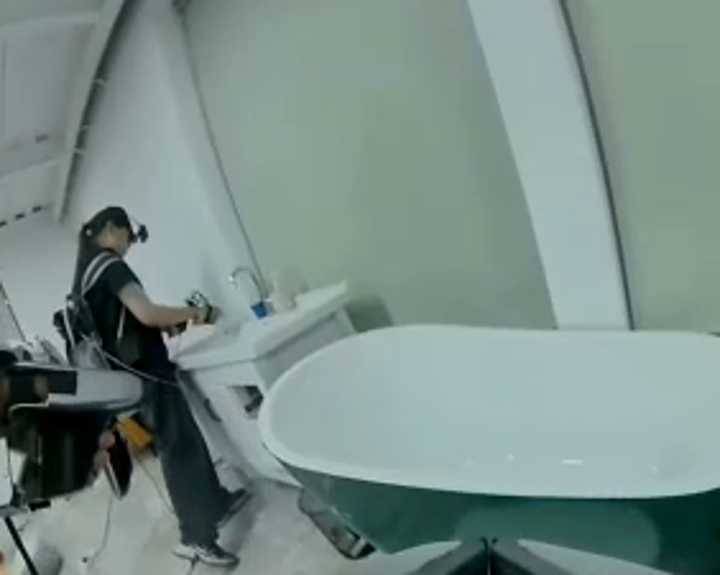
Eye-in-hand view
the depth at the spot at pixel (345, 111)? The camera sees the spot at pixel (345, 111) at a depth of 154.7cm.
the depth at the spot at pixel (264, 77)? The camera sees the spot at pixel (264, 77) at a depth of 178.6cm.
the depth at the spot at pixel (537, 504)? The camera sees the spot at pixel (537, 504) at a depth of 53.8cm.
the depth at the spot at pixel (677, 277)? The camera sees the spot at pixel (677, 277) at a depth of 89.8cm.
